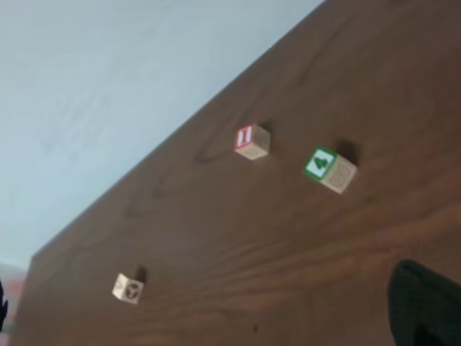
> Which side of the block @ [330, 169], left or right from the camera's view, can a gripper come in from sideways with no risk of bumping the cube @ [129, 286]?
Right
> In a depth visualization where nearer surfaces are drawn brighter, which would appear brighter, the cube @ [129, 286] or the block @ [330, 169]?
The block
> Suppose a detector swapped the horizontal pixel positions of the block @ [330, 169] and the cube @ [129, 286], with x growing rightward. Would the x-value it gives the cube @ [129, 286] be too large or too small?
Too large
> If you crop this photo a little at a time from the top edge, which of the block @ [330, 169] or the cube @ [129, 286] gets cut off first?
The block
